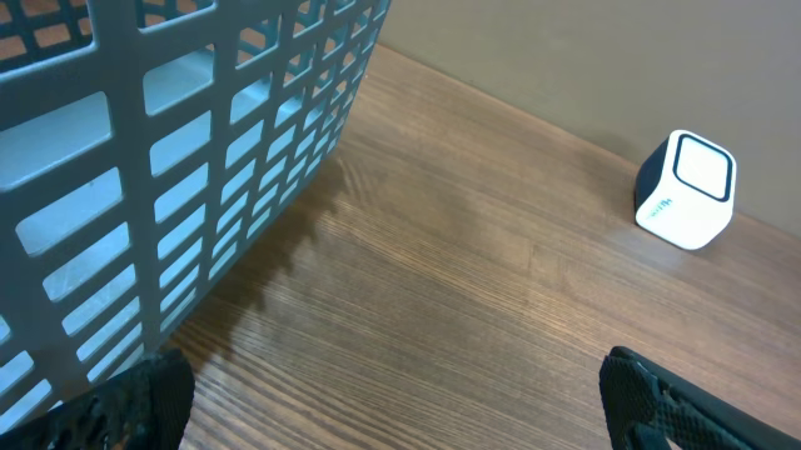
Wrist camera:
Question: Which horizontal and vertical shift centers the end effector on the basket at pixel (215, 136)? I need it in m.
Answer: 0.064 meters left and 0.038 meters up

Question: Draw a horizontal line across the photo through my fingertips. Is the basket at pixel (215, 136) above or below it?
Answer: above

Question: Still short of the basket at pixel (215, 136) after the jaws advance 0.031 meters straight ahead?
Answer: yes

